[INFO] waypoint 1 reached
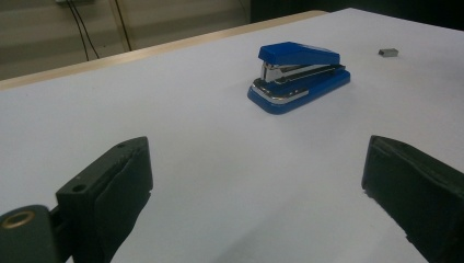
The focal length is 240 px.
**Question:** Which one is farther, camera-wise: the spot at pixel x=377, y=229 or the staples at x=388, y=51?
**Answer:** the staples at x=388, y=51

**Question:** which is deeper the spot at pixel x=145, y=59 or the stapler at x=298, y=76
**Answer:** the spot at pixel x=145, y=59

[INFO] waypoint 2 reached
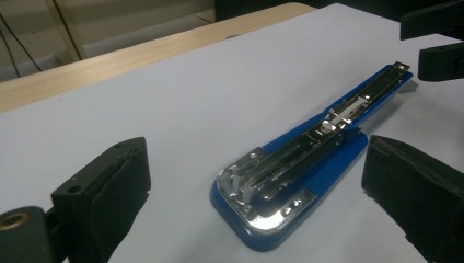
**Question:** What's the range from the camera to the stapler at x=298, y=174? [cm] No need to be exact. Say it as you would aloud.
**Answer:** fifteen centimetres

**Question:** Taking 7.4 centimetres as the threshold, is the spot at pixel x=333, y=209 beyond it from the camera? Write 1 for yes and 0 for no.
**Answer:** 1

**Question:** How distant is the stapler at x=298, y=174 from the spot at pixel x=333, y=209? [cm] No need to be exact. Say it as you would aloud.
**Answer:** four centimetres

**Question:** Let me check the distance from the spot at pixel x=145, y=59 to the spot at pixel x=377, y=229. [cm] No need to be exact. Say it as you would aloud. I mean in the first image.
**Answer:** thirty-five centimetres

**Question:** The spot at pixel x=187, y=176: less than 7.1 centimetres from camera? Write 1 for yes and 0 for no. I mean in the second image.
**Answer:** 0

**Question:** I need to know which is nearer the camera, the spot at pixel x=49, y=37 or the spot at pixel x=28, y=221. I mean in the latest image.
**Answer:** the spot at pixel x=28, y=221

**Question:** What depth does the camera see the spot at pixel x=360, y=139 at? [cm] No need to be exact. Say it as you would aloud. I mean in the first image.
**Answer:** twenty-two centimetres

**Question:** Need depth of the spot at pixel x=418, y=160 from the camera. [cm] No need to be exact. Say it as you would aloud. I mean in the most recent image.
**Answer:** seven centimetres

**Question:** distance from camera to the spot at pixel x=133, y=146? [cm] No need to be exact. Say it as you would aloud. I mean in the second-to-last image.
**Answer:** eight centimetres

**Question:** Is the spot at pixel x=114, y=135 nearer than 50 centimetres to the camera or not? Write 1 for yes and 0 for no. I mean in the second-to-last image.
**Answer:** 1

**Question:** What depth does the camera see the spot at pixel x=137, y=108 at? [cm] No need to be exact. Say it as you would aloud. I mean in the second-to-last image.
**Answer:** twenty-seven centimetres

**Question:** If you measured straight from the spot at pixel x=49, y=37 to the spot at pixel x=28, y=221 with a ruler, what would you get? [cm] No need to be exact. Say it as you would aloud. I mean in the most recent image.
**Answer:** one hundred thirty-seven centimetres

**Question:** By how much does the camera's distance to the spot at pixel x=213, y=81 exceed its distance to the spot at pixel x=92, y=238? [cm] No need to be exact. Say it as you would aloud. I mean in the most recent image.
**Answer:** twenty centimetres

